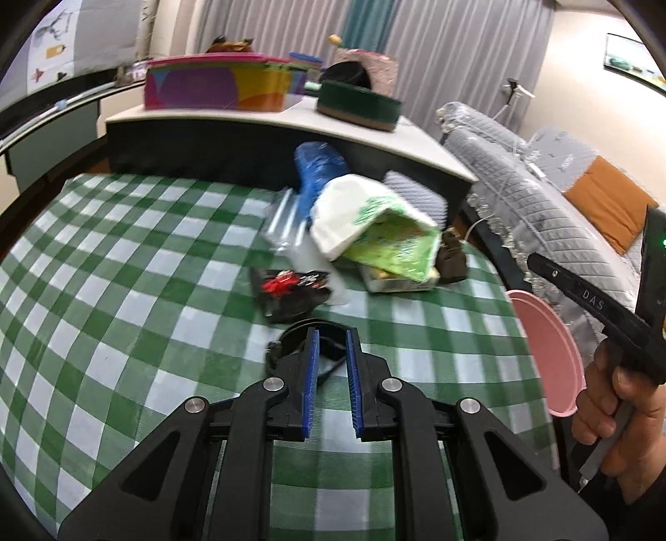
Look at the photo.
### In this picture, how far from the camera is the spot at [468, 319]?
The depth is 0.250 m.

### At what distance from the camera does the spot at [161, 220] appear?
It's 0.246 m away.

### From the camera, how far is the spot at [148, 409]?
About 0.119 m from the camera.

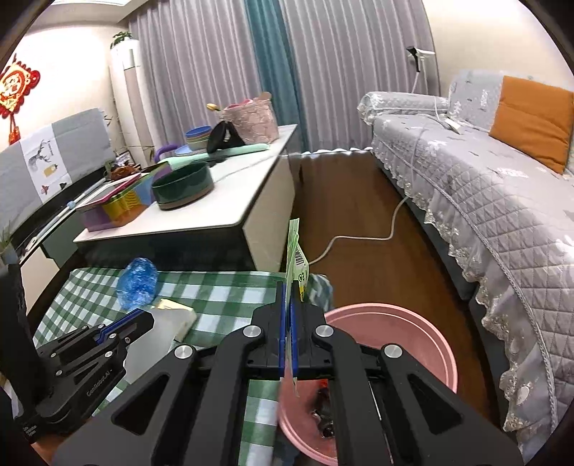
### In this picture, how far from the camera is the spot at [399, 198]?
The depth is 1.101 m.

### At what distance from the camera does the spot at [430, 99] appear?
It's 1.147 m away.

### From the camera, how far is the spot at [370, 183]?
About 1.325 m from the camera.

